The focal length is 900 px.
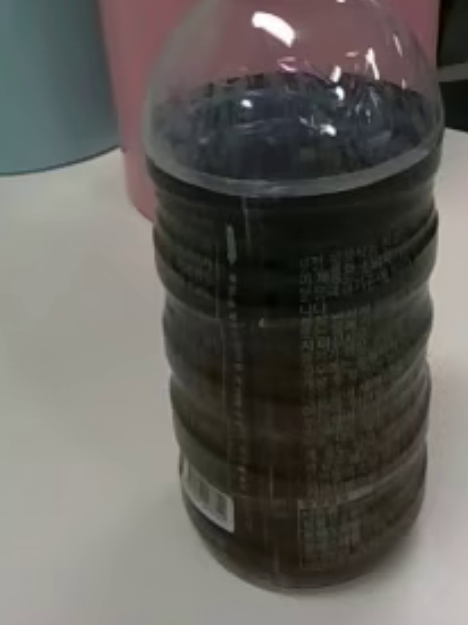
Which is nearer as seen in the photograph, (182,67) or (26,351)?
(182,67)

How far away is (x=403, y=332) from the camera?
0.208 metres

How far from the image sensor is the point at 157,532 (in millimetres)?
265

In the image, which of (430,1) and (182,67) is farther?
(430,1)

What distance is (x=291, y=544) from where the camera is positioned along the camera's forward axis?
0.233 m

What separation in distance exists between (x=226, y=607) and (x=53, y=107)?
28.1 centimetres

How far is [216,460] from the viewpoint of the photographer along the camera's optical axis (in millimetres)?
227

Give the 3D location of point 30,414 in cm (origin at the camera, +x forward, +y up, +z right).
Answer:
(30.9, -3.3, -6.8)

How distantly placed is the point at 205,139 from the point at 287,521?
102 millimetres

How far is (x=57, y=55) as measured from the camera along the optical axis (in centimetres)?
42.9

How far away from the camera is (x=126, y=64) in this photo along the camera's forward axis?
36.8 centimetres

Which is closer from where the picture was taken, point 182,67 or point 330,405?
point 182,67

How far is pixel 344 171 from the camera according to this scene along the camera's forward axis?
0.175m

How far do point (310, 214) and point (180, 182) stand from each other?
28 millimetres

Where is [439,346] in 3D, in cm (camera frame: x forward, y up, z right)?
(32.5, -1.2, 7.4)

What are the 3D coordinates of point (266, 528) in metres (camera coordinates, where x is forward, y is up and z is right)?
(0.232, -0.053, 0.008)

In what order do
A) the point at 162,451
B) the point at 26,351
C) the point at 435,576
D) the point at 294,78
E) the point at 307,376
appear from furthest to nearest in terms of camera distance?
the point at 26,351, the point at 162,451, the point at 435,576, the point at 307,376, the point at 294,78

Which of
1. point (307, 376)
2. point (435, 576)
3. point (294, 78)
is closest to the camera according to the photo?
point (294, 78)

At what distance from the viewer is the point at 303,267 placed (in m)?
0.185

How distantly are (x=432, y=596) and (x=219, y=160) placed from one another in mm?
134

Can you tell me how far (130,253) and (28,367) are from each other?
8.0 cm

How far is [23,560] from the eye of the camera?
260mm

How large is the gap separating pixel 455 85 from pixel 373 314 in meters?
2.561
